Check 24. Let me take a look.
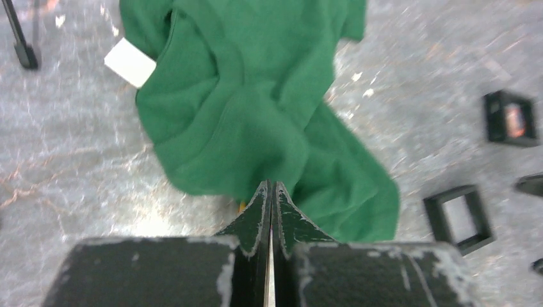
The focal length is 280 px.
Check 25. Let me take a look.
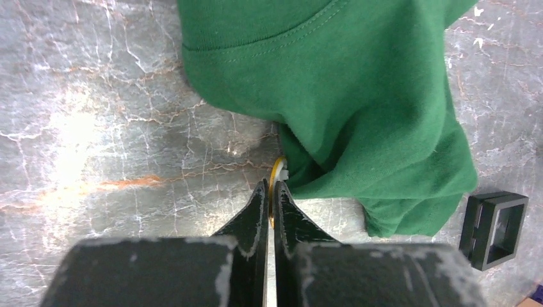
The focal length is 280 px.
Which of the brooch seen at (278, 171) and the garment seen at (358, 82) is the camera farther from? the brooch
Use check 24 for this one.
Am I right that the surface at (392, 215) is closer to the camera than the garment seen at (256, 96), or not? no
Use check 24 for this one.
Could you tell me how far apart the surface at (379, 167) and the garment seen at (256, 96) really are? ~17 cm
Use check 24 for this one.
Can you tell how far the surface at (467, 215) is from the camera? ~34 cm
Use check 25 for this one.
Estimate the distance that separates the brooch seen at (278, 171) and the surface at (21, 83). ~13 cm
